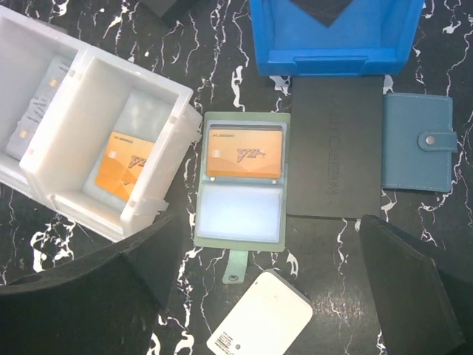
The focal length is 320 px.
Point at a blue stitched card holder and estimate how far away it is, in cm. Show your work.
Position in the image: (418, 134)
Opposite edges: (417, 189), (421, 94)
Size in pixels = √((421 − 417)² + (189 − 94)²) = 95 px
Physical size ≈ 10.3 cm
Depth = focal length × physical size / size in pixels = 320 × 10.3 / 95 = 34.7 cm
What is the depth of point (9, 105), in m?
0.392
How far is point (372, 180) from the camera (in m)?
0.337
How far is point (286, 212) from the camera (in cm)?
34.2
